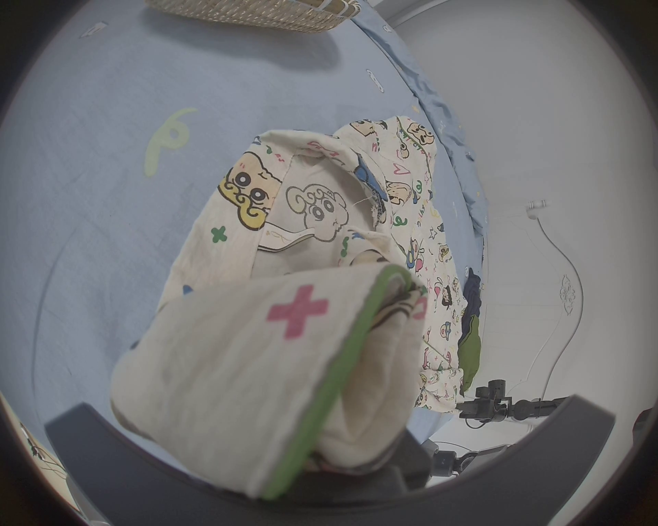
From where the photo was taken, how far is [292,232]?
0.435 feet

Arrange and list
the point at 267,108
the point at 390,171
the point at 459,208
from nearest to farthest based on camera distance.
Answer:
1. the point at 267,108
2. the point at 390,171
3. the point at 459,208

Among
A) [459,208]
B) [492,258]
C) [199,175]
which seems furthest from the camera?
[492,258]

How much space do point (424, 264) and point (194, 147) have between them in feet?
0.96

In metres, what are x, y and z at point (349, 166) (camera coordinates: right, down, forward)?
(0.018, -0.083, 0.141)

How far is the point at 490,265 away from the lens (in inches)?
35.38

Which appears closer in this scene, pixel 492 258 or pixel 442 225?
pixel 442 225

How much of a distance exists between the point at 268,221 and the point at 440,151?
59.6cm

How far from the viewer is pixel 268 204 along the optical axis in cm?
12.1

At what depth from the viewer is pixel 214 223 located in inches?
3.84

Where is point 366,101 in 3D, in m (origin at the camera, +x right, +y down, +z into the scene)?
(0.053, -0.227, 0.193)

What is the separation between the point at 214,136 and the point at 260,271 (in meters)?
0.09

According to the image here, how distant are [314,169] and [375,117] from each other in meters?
0.15

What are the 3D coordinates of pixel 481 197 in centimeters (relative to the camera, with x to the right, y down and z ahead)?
(73.0, -31.4, 65.6)

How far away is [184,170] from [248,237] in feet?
0.18

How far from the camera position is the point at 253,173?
11.5 centimetres

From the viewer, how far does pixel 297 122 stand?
121 mm

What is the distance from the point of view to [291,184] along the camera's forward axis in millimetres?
134

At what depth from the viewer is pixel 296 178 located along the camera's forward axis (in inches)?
5.40

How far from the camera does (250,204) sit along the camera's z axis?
0.368 ft

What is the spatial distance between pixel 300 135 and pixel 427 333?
12.71 inches

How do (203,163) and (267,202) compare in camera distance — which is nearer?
(203,163)
